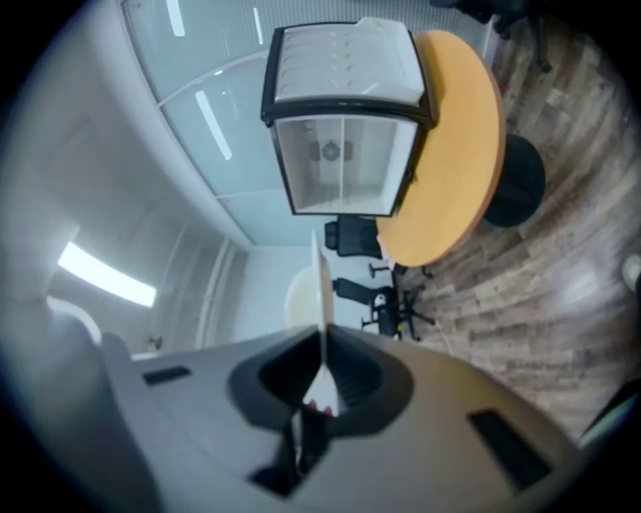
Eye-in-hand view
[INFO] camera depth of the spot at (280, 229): 6.4 ft.
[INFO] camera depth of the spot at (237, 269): 7.7 ft.
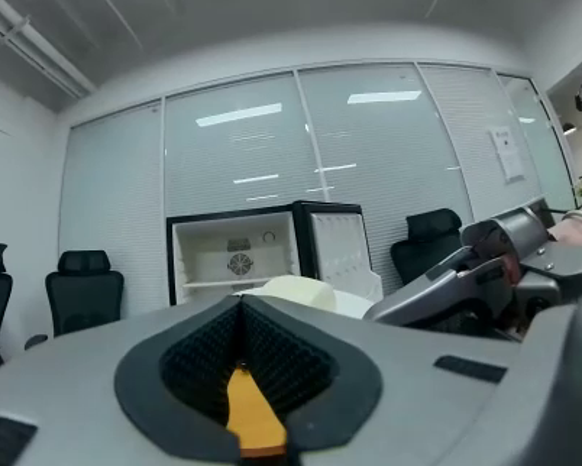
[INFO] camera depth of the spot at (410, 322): 0.5 ft.
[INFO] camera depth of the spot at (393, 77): 4.7 ft.
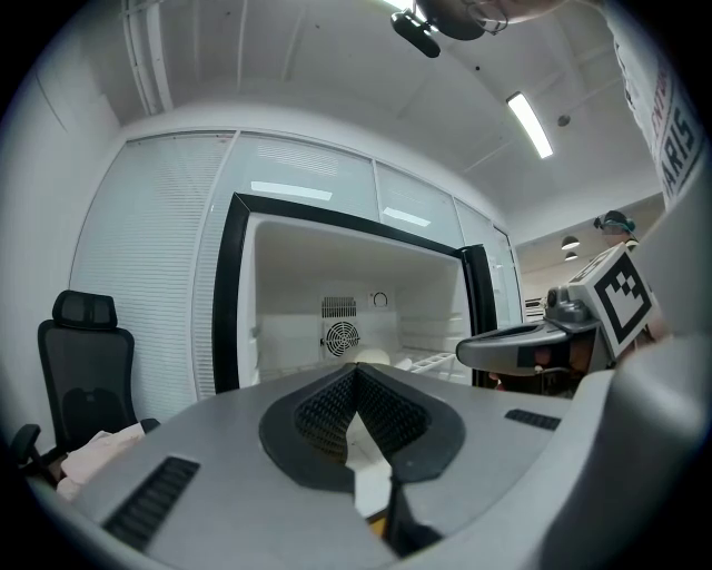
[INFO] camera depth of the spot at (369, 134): 4.3 ft.
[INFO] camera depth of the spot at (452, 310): 1.0 ft.
